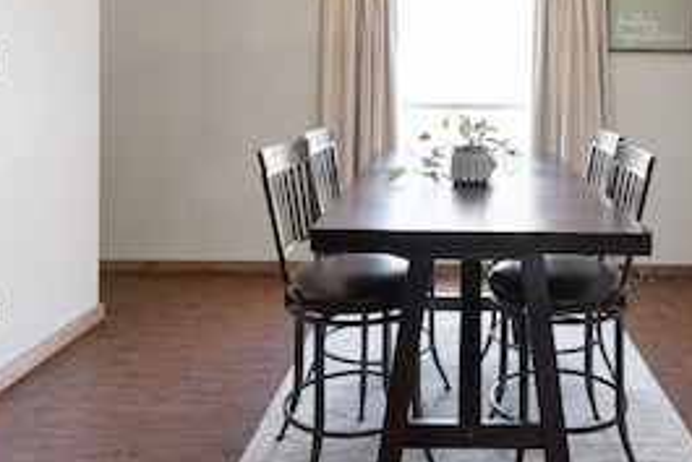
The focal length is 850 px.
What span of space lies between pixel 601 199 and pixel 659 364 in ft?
4.07

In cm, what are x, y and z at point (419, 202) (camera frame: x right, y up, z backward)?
(25, 10, -280)

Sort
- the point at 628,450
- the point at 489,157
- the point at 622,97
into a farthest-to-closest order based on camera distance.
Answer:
the point at 622,97 → the point at 489,157 → the point at 628,450

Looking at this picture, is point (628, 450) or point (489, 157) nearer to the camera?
point (628, 450)

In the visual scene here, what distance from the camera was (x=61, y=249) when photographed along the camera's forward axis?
430cm

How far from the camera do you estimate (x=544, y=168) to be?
369cm

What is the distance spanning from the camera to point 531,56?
514 cm

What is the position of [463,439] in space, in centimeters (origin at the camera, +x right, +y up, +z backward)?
(36, -61, -261)

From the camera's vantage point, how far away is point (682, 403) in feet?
10.8

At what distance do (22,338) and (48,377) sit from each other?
21 centimetres

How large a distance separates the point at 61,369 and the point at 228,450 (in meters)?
1.24

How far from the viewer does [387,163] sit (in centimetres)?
402

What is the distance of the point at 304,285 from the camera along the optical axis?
2.81m

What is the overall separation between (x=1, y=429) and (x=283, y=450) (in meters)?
1.08

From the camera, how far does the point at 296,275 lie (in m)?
2.90

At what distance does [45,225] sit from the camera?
413 centimetres

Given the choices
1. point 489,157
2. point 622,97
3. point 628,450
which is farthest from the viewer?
point 622,97

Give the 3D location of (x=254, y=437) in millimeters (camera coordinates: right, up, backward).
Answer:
(-296, -705, -3195)

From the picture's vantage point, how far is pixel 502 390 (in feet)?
10.5

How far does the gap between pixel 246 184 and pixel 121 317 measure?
1.14 meters

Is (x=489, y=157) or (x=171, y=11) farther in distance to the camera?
(x=171, y=11)

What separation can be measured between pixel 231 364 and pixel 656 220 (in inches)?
111
